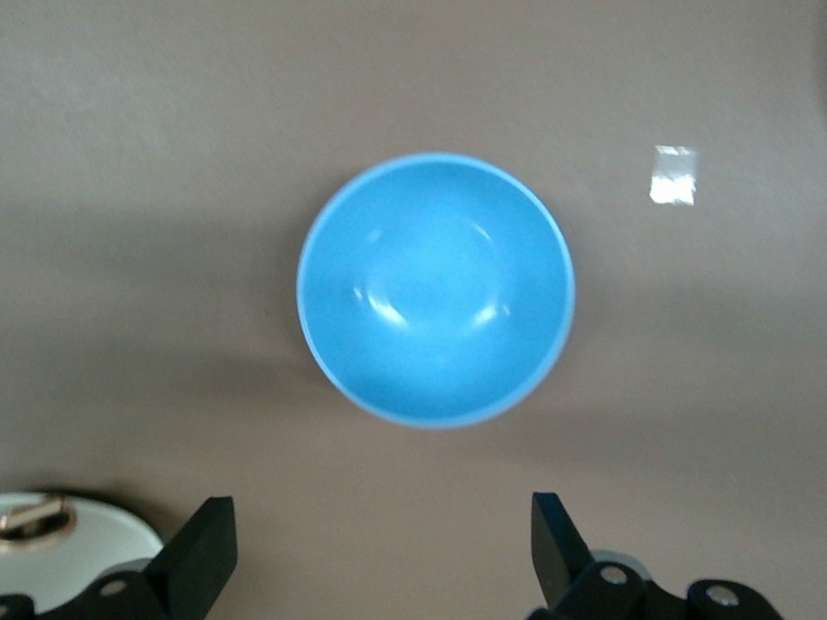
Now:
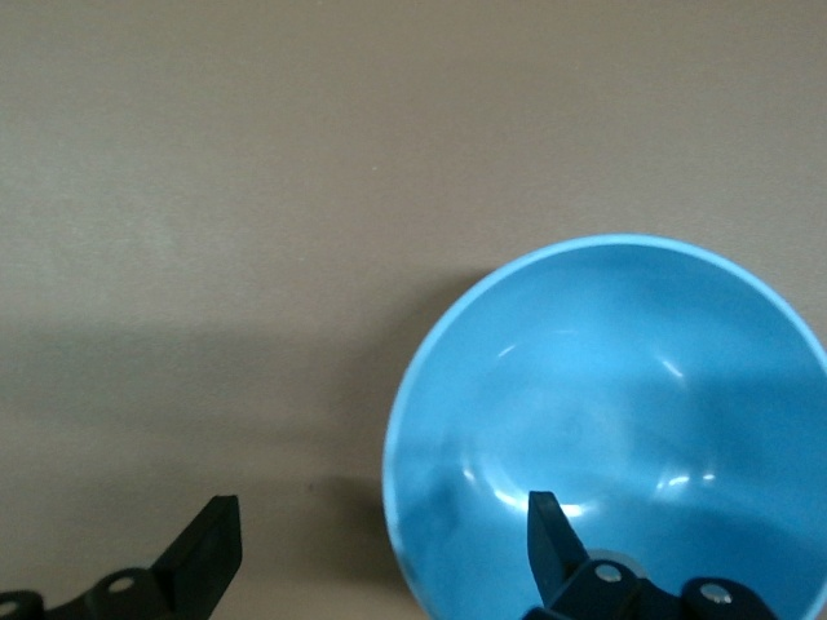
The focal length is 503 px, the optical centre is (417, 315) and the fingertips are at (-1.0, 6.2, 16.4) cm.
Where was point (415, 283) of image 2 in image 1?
[329, 176]
